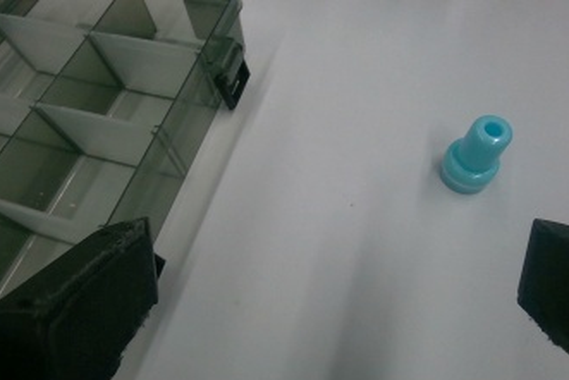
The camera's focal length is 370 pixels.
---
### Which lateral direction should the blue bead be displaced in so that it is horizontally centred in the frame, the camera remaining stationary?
Left

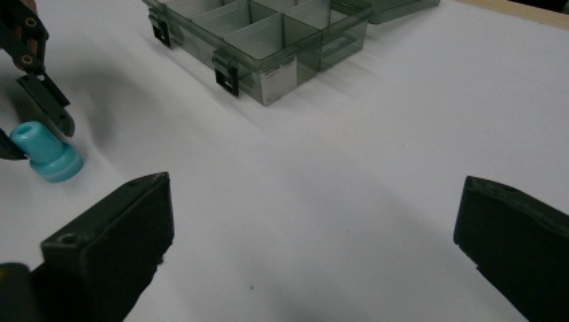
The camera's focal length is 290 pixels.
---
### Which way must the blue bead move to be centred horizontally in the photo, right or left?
Right

